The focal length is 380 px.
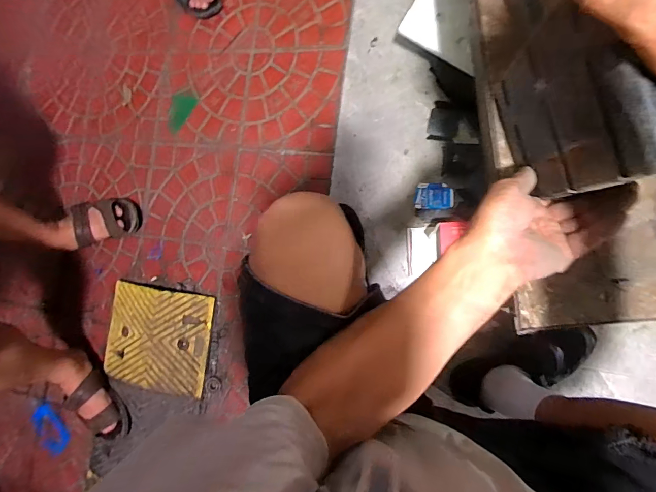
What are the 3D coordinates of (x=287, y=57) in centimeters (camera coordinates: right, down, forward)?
(-10.0, -46.3, 92.4)

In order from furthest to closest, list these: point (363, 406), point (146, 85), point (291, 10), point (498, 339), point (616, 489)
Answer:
1. point (146, 85)
2. point (291, 10)
3. point (498, 339)
4. point (616, 489)
5. point (363, 406)

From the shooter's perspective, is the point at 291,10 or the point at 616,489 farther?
the point at 291,10

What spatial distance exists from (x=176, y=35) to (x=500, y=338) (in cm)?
111.1

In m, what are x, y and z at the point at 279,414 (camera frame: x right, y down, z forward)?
(-0.042, 0.143, 0.319)

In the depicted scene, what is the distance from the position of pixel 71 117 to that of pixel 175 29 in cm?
39.6

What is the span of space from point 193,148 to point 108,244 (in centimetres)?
35.8

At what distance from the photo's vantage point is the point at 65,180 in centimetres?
108.0

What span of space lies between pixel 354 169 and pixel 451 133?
0.223m

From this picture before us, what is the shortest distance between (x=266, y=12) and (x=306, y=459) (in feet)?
3.289

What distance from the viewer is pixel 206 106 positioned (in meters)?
0.981

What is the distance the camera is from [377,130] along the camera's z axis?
2.836ft

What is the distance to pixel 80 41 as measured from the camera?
110.7cm

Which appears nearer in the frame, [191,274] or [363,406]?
[363,406]

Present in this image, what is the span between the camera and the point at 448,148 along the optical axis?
2.688ft

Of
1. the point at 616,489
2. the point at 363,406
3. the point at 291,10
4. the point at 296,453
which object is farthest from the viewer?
the point at 291,10

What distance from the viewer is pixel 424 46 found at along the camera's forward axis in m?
0.746

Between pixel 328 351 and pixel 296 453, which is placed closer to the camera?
pixel 296 453

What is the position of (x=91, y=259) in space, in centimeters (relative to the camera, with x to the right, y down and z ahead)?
(-65.0, 3.7, 103.4)

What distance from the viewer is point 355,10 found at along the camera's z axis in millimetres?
875

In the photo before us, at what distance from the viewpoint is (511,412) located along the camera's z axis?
66.1 centimetres

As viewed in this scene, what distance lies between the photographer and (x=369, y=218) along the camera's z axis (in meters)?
0.854

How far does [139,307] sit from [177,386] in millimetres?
222
